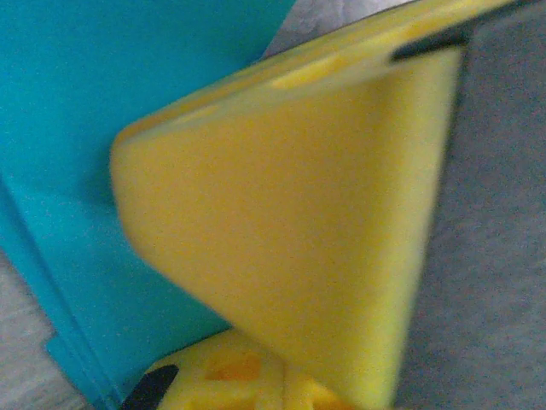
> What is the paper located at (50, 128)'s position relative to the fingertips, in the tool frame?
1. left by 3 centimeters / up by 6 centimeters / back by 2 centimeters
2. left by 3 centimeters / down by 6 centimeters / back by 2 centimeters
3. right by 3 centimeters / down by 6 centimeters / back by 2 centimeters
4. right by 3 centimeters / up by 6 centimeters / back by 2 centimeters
1.
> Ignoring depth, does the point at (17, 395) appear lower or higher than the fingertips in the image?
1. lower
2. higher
1.
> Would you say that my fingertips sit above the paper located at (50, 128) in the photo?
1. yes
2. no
2.
